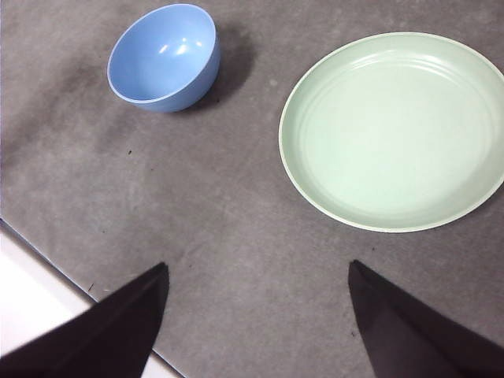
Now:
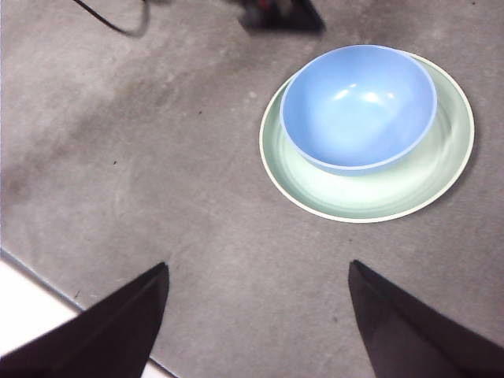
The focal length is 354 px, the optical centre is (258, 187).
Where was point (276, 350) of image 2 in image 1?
[289, 360]
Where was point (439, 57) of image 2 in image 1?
[484, 45]
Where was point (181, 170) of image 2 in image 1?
[196, 163]
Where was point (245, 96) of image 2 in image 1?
[265, 84]
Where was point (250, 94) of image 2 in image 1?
[271, 82]
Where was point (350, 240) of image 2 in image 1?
[373, 249]
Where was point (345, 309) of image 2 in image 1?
hidden
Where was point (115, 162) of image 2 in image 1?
[130, 152]
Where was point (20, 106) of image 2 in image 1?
[38, 89]
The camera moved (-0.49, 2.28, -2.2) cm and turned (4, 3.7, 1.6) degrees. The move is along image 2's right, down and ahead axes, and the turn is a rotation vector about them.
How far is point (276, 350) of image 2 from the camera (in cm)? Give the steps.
In image 1: (289, 360)
Lens distortion: small
Corrected for the turn = (289, 360) rotated by (-4, -3.7, -1.6) degrees = (272, 390)
Disparity in y = 390 − 350 = 40 px
Pixels from centre = 390 − 187 = 203 px
Depth = (focal length × move down − pixels from centre × move ahead) / disparity = (354 × 2.28 − 203 × (-2.2)) / 40 = (807.12 − (-446.6)) / 40 = 1253.72 / 40 = 31.3 cm
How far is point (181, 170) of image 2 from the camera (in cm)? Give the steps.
In image 1: (196, 163)
Lens distortion: small
Corrected for the turn = (196, 163) rotated by (-4, -3.7, -1.6) degrees = (172, 190)
Disparity in y = 190 − 170 = 20 px
Pixels from centre = 190 − 187 = 3 px
Depth = (focal length × move down − pixels from centre × move ahead) / disparity = (354 × 2.28 − 3 × (-2.2)) / 20 = (807.12 − (-6.6)) / 20 = 813.72 / 20 = 40.7 cm
